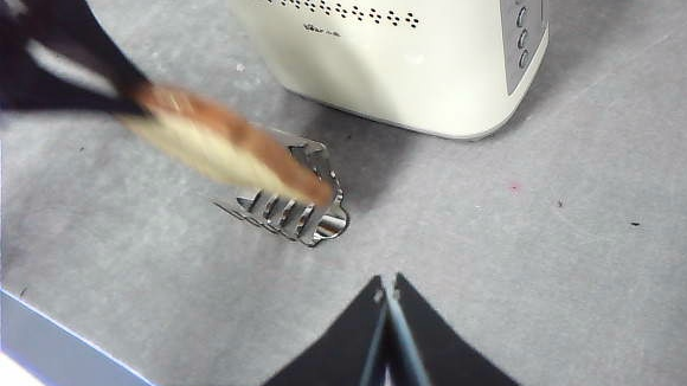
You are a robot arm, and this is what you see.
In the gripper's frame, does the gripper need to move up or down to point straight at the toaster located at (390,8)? up
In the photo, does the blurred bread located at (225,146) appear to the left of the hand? yes
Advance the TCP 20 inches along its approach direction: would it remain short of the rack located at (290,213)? no
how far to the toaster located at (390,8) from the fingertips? about 10.3 inches
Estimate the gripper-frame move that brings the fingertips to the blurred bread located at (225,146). 3.9 inches left / 0.9 inches down / 8.1 inches forward
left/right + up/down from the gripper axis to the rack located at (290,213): 3.4 inches left / 4.8 inches down
